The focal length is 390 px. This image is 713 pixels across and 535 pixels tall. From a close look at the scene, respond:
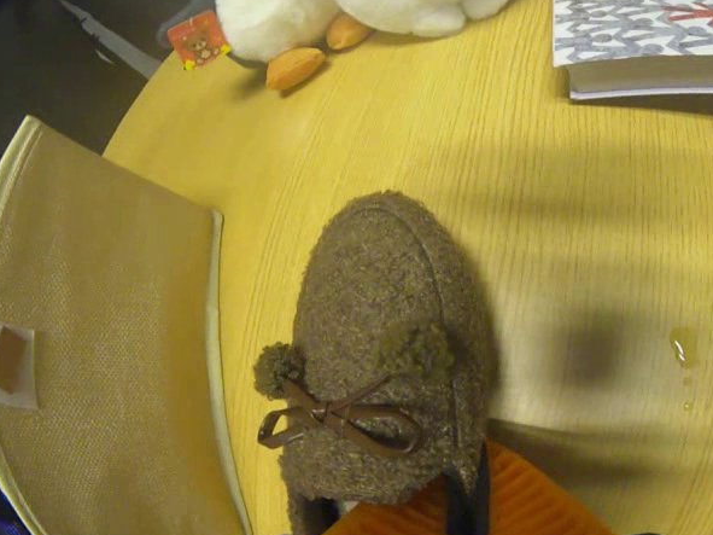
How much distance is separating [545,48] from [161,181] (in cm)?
36.2

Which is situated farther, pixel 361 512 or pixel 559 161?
pixel 559 161

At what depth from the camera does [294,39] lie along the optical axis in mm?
265

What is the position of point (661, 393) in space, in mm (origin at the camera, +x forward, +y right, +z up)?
(128, 131, -65)

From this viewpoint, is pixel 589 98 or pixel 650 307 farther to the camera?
pixel 589 98

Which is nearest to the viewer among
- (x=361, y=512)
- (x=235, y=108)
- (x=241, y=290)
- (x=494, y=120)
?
(x=361, y=512)

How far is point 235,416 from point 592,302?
0.740 ft

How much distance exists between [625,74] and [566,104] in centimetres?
4.9

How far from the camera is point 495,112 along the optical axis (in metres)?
0.214

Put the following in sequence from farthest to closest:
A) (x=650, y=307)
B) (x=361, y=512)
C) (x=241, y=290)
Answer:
(x=241, y=290)
(x=650, y=307)
(x=361, y=512)

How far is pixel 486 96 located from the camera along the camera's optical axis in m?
0.222

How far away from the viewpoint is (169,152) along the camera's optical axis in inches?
14.68

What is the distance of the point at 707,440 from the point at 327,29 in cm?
40.4

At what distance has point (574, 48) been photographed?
0.157m

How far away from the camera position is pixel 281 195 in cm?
26.7

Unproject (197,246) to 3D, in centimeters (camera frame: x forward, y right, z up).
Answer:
(25.9, -11.2, 1.7)

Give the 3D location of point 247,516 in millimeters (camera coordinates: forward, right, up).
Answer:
(217, -92, -189)

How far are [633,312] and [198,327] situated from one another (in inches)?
9.95

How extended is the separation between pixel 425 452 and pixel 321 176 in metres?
0.204

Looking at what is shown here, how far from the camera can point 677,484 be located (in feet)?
0.354

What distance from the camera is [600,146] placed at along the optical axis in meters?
0.178

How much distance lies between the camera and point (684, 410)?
0.120m

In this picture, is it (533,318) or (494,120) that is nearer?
(533,318)
